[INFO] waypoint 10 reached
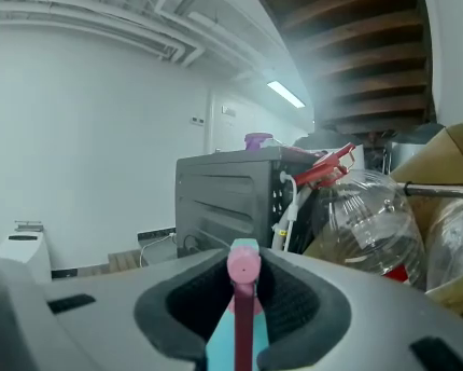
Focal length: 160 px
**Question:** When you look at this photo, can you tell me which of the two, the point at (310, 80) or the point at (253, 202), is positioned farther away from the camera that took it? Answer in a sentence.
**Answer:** Between the point at (310, 80) and the point at (253, 202), the object deeper in the scene is the point at (310, 80).

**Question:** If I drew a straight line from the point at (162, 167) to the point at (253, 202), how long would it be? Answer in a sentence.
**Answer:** Measured point to point, the point at (162, 167) and the point at (253, 202) are 1.70 metres apart.

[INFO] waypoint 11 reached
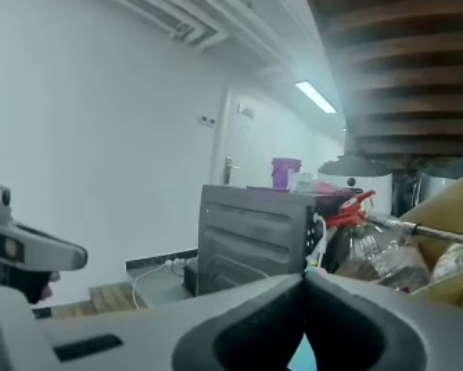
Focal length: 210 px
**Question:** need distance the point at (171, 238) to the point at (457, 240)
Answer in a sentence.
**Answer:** The point at (457, 240) lies at a distance from the point at (171, 238) of about 2.18 metres.

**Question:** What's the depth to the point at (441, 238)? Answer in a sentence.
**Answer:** The camera is separated from the point at (441, 238) by 0.37 metres.

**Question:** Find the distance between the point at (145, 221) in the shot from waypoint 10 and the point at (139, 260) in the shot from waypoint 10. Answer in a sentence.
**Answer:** distance from the point at (145, 221) in the shot from waypoint 10 to the point at (139, 260) in the shot from waypoint 10 is roughly 0.45 metres

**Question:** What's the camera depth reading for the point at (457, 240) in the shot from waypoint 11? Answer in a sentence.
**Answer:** Measured from the camera, the point at (457, 240) in the shot from waypoint 11 is 0.31 metres away.

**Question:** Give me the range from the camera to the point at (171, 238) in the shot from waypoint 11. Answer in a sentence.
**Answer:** The point at (171, 238) in the shot from waypoint 11 is at a depth of 2.14 metres.

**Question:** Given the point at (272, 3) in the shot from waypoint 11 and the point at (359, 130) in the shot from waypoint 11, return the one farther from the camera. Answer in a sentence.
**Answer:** Between the point at (272, 3) in the shot from waypoint 11 and the point at (359, 130) in the shot from waypoint 11, the more distant from the lens is the point at (359, 130) in the shot from waypoint 11.

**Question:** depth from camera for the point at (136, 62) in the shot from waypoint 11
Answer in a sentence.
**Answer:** From the lens, the point at (136, 62) in the shot from waypoint 11 is about 1.73 metres away.

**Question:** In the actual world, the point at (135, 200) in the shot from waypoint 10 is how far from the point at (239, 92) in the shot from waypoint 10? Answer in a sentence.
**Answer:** From the point at (135, 200) in the shot from waypoint 10 to the point at (239, 92) in the shot from waypoint 10 it is 2.21 metres.

